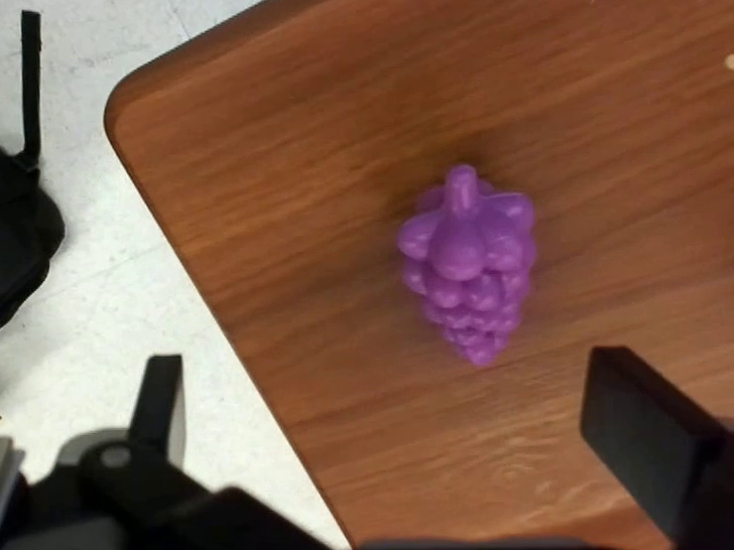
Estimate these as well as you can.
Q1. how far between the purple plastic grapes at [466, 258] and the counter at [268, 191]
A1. 3.1 in

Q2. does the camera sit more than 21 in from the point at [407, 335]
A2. no

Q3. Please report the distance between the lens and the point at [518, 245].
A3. 8.8 in

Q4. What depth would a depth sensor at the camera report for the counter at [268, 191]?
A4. 10.2 in

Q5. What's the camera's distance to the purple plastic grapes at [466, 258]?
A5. 8.7 in

